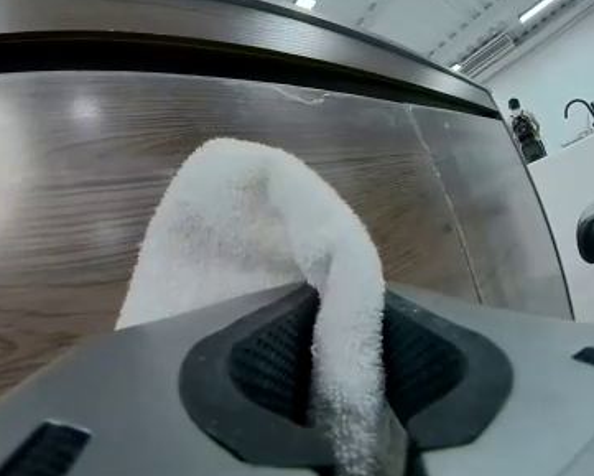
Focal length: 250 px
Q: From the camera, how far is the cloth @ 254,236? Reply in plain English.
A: About 0.103 m.
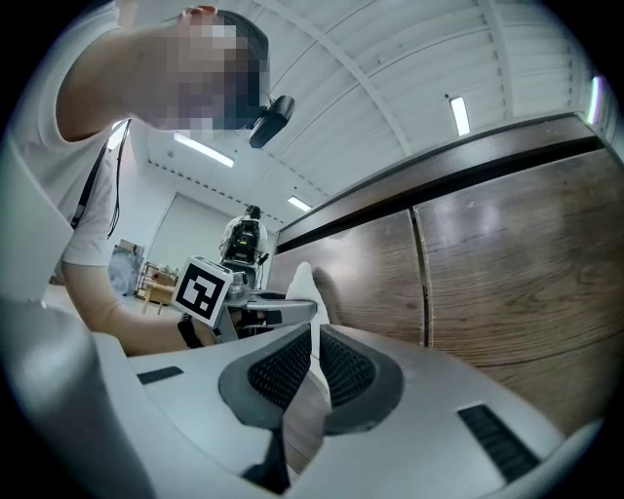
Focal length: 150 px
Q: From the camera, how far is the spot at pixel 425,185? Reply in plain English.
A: About 0.175 m.
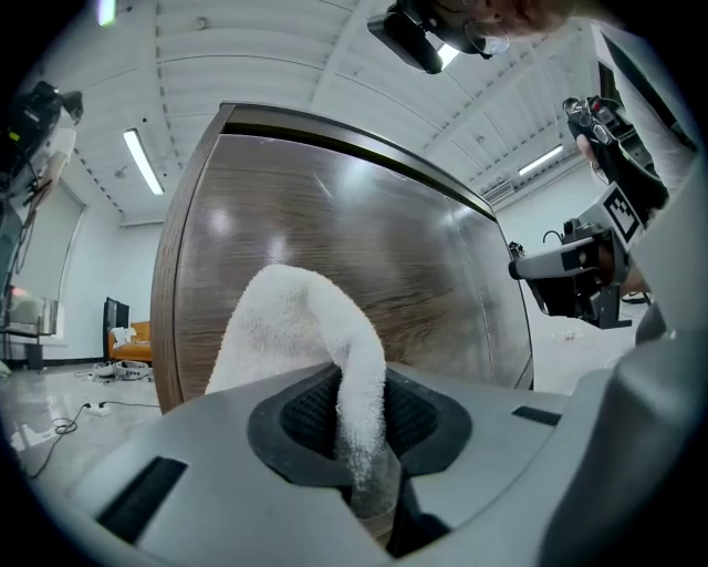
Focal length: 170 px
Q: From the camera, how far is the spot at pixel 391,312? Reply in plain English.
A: About 0.154 m.
